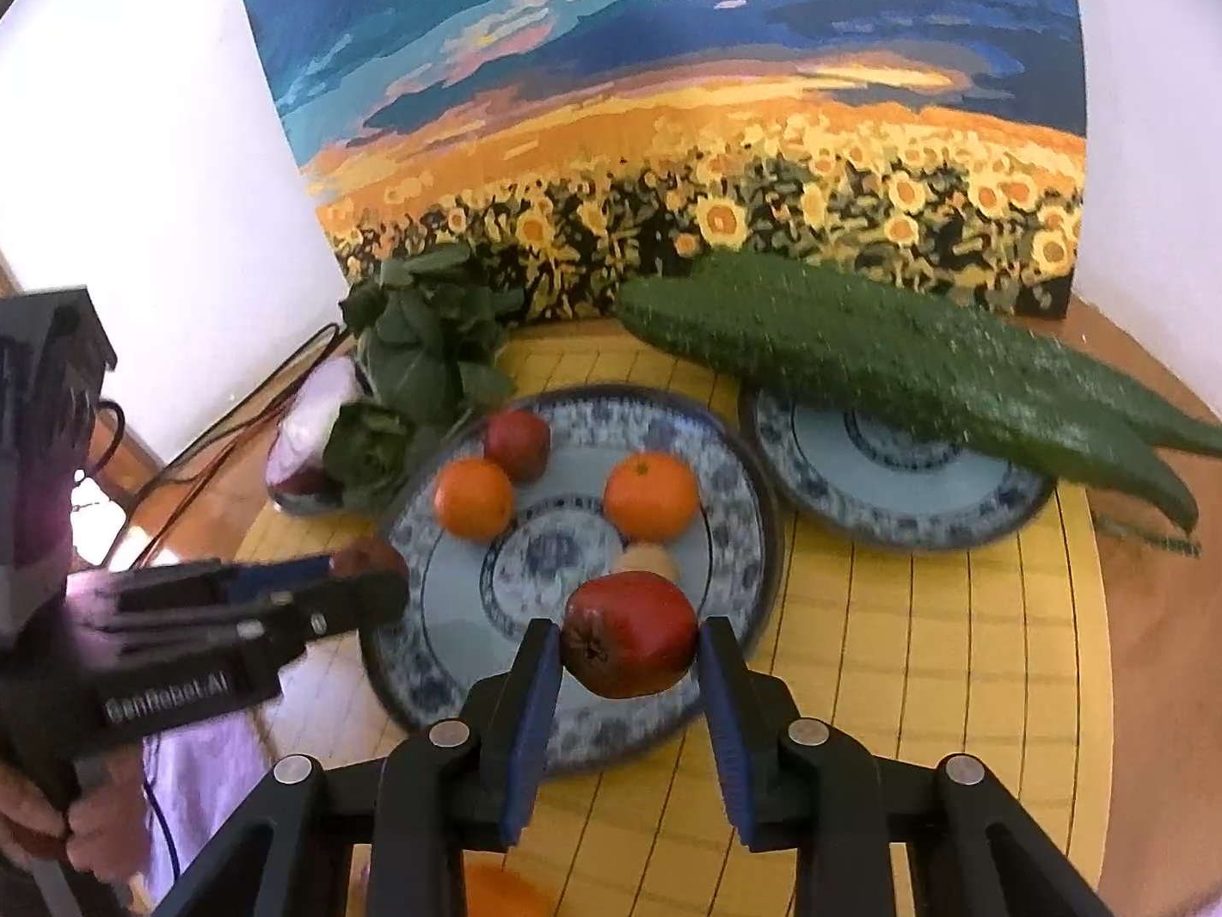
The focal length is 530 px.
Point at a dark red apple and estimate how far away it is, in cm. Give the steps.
Location: (513, 437)
Endpoints: (517, 409), (517, 482)
Apparent span = 482 - 409 = 73 px
True span ≈ 3.2 cm
Distance = focal length × true span / apparent span = 530 × 3.2 / 73 = 23.2 cm
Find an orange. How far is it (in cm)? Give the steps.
Location: (653, 491)
Endpoints: (604, 498), (698, 498)
Apparent span = 698 - 604 = 94 px
True span ≈ 3.4 cm
Distance = focal length × true span / apparent span = 530 × 3.4 / 94 = 19.2 cm
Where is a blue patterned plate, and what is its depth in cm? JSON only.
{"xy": [900, 491], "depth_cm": 19.1}
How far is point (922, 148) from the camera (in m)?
0.197
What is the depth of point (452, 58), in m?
0.207
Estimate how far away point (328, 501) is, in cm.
24.5
